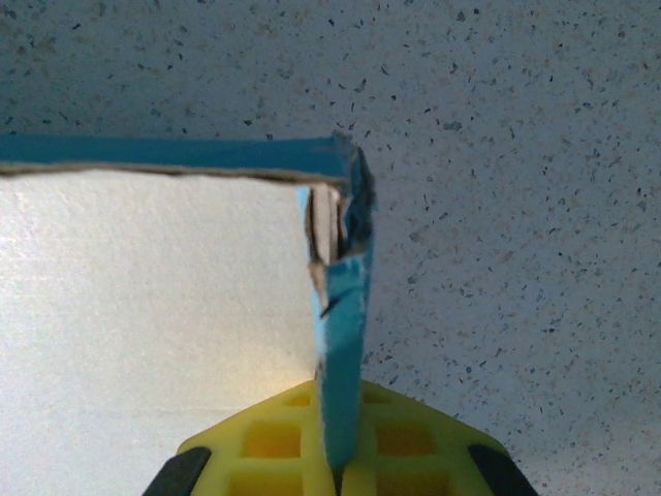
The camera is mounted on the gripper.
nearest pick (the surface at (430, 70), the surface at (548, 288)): surface at (430, 70)
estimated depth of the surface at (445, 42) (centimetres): 14.6
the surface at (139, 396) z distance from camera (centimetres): 13.4
